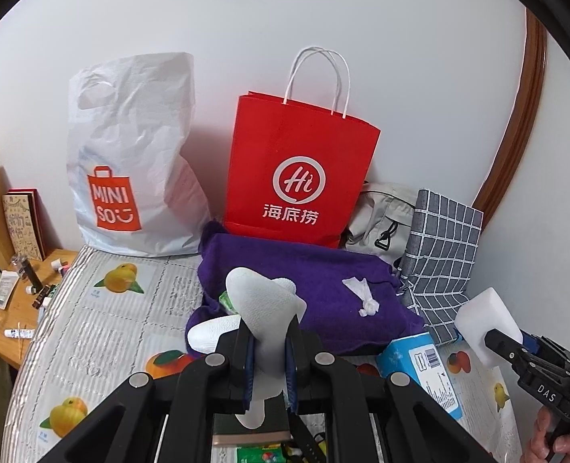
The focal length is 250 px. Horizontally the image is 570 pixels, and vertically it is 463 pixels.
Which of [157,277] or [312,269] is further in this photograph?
[312,269]

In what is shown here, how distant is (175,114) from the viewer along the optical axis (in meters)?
0.26

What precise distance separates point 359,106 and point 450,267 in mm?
402

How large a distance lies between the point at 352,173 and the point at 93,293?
463mm

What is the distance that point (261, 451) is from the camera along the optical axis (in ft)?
0.63

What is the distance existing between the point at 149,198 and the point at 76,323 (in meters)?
0.22

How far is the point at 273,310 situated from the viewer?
96mm

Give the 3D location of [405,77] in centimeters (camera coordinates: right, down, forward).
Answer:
(25.3, -32.2, 39.4)

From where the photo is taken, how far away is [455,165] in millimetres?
529

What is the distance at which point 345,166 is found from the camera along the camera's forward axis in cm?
38.8

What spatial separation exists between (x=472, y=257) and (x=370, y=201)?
0.33 metres

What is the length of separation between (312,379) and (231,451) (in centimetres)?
23.4

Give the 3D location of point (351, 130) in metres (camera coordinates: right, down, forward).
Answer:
(0.105, -0.159, 0.354)

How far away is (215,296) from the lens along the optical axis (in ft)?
1.08

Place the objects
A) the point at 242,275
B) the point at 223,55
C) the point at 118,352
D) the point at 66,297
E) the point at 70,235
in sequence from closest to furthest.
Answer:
the point at 242,275 → the point at 118,352 → the point at 66,297 → the point at 223,55 → the point at 70,235

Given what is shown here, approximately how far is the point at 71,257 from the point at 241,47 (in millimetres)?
680

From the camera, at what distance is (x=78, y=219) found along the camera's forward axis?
31.5 centimetres

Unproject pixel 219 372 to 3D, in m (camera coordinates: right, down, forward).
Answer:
(-0.020, 0.045, 0.068)

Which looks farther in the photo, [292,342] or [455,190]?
[455,190]

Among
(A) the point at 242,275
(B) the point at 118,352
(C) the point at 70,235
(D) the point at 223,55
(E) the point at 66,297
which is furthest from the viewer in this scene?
(C) the point at 70,235

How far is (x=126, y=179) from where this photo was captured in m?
0.26

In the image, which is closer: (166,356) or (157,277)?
(166,356)

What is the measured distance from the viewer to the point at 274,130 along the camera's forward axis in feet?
1.13
